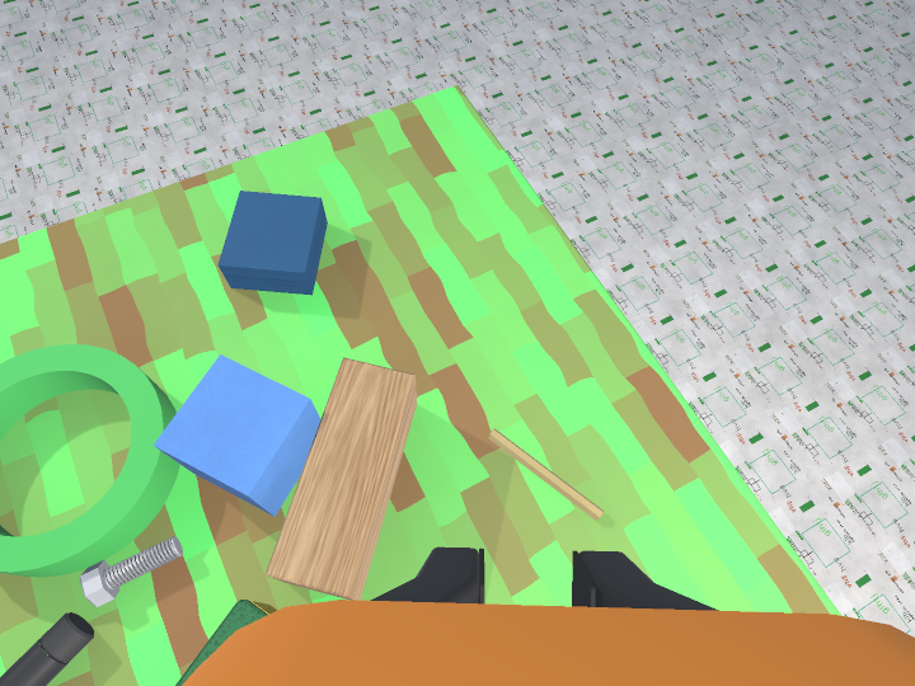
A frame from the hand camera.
[request] Using the camera on my hand, how far up or down is the block at column 273, row 243 from where I point? Use a full sentence.
[reply] The gripper's vertical error to the block at column 273, row 243, expressed in its own frame, is 11.0cm up.
[request] Gripper aimed at the driver bit, within 4cm?
[reply] yes
[request] Determine how far the end effector tips are from the bolt. Use a full sentence.
[reply] The gap between the jaw tips and the bolt is about 21.7cm.
[request] State the lateral offset of the block at column 346, row 482 with respect to the gripper tips. Use a full sentence.
[reply] The TCP must translate sideways to align with the block at column 346, row 482, by 6.6cm to the left.
[request] How far is the driver bit from me, looking through this camera? Use a full sentence.
[reply] From the viewpoint of this photo, the driver bit is 29.5cm away.
[request] How far do the arm's fingertips sit from the roll of tape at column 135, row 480? Reply in plain English.
[reply] Straight-line range from the fingertips to the roll of tape: 21.3cm.
[request] The block at column 346, row 482: how far in front of the fingers, along the direction the hand points? Use a full sentence.
[reply] The block at column 346, row 482 lies ahead of the gripper tips, along the gripper axis, by 12.9cm.
